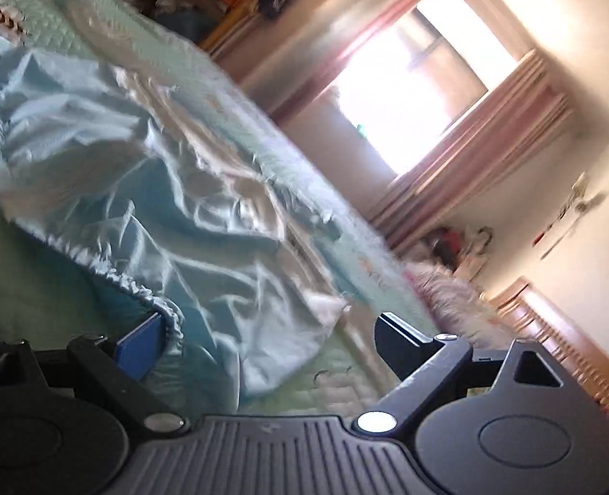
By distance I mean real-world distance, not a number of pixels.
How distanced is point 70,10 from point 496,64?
3.201 m

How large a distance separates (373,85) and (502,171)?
131.6cm

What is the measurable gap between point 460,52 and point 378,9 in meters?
1.180

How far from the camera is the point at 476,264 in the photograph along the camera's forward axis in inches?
99.48

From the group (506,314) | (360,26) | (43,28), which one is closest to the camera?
(43,28)

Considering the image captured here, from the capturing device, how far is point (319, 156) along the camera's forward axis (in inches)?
103.90

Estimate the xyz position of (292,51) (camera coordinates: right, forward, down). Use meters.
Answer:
(-0.063, 2.297, -1.366)

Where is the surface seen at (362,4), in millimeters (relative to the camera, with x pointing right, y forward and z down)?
(464, 2208, -1757)

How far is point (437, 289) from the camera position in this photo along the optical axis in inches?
62.88

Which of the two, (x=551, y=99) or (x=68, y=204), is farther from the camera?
(x=551, y=99)

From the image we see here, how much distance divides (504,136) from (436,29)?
133.5 cm

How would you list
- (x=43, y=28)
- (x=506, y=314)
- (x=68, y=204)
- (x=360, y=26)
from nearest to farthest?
(x=68, y=204)
(x=43, y=28)
(x=506, y=314)
(x=360, y=26)

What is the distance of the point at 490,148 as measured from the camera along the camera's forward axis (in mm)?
2502

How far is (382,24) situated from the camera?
2.275 metres

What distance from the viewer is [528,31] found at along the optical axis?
2102mm

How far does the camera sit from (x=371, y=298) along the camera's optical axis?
69.5cm

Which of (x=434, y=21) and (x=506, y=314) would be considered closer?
(x=506, y=314)

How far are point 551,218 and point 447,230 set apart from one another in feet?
2.698

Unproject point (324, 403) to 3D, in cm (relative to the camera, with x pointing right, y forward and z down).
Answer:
(1.7, 26.2, 12.0)

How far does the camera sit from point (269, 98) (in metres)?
2.413

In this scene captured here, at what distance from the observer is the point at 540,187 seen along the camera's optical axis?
249.3 centimetres

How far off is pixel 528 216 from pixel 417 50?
1.828 metres
